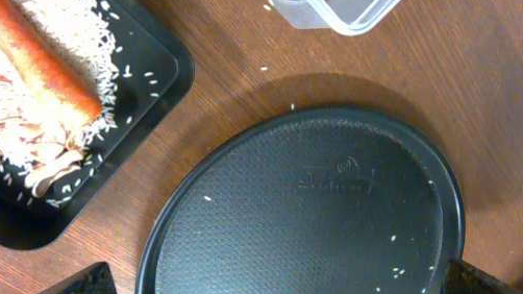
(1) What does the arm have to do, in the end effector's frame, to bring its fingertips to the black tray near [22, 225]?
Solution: Left: 20.0 centimeters, down: 8.8 centimeters, forward: 13.8 centimeters
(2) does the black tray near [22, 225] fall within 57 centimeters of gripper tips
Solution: Yes
